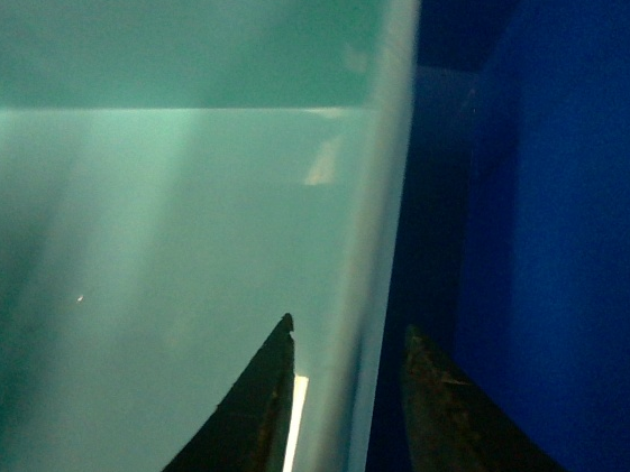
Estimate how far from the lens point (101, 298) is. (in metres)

It's about 0.199 metres away.

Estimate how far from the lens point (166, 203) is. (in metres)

It's about 0.203 metres away.

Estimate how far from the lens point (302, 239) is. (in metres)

It's about 0.196 metres away.

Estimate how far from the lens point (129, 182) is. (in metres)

It's about 0.207 metres away.

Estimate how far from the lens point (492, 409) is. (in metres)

It's about 0.073 metres away.

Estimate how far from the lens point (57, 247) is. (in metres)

It's about 0.212 metres away.

